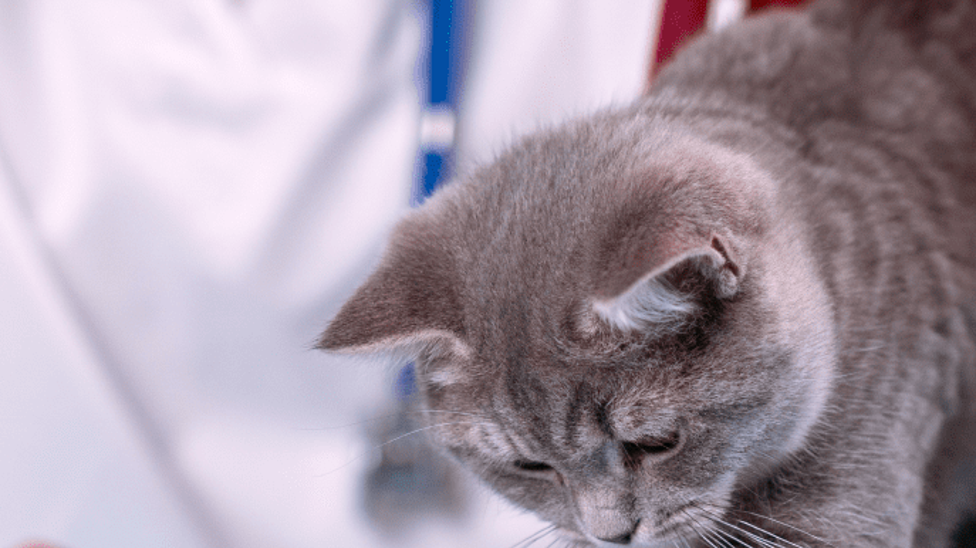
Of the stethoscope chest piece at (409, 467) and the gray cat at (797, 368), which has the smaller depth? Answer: the gray cat
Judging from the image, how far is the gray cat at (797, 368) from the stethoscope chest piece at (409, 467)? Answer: 243 millimetres
